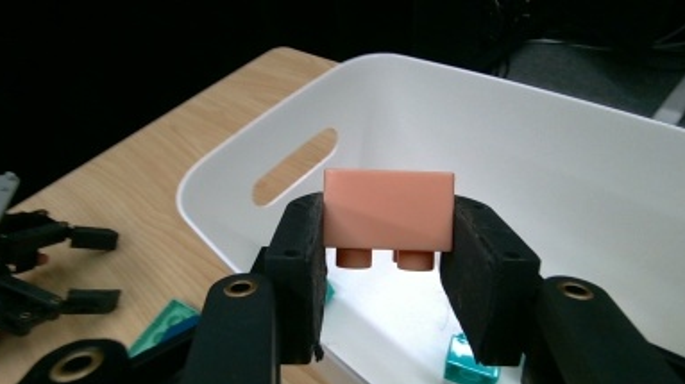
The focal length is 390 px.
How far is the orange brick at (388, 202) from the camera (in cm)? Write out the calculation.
Real size ≈ 2.0 cm
Edges: (387, 248), (390, 170)
Size in pixels = √((390 - 387)² + (248 - 170)²) = 78 px
Distance from the camera = focal length · real size / size in pixels = 390 · 2.0 / 78 = 10.0 cm
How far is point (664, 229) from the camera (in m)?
0.21
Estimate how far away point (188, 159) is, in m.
0.48
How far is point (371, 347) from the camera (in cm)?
28.5
